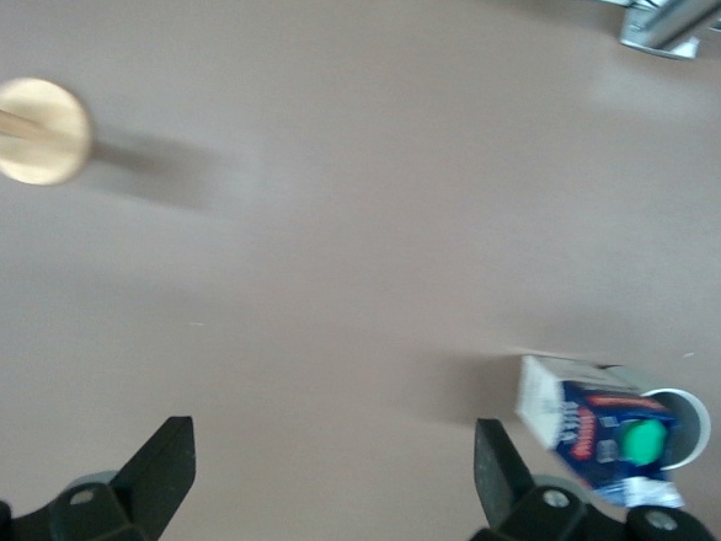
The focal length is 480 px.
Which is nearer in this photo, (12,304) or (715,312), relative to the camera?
(715,312)

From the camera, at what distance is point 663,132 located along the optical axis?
53.9cm

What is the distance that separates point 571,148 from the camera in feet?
1.791

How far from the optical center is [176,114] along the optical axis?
56.6 cm

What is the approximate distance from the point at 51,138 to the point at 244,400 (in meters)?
0.389

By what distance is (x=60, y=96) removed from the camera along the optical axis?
560 mm

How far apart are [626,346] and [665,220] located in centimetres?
15.3

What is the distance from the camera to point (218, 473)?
0.592 meters

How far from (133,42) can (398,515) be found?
65.5cm

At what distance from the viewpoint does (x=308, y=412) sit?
1.907ft

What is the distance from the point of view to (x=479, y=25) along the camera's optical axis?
542mm

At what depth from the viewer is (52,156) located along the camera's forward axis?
22.32 inches

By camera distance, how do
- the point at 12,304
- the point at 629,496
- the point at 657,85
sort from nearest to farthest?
1. the point at 629,496
2. the point at 657,85
3. the point at 12,304

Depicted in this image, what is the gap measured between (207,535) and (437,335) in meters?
0.384

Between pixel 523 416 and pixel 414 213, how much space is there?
0.887ft

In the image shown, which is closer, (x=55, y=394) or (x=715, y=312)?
(x=715, y=312)

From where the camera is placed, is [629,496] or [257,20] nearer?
[629,496]

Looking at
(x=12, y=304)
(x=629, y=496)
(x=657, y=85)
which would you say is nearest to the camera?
(x=629, y=496)

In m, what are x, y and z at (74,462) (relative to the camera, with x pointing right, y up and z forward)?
(-0.361, -0.243, 0.602)

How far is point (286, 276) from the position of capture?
572mm

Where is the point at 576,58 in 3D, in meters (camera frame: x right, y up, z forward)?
(0.248, 0.244, 0.539)

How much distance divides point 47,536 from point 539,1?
2.066 ft

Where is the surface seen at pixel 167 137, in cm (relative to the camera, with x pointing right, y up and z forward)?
(-23.0, 16.0, 56.9)
